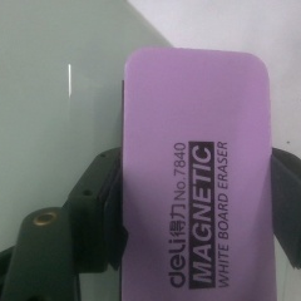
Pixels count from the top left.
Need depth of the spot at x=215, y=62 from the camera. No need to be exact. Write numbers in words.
Eighty-three millimetres
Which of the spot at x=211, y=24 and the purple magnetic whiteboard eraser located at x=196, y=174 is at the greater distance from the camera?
The spot at x=211, y=24
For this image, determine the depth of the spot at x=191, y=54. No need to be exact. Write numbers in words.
Eighty-four millimetres
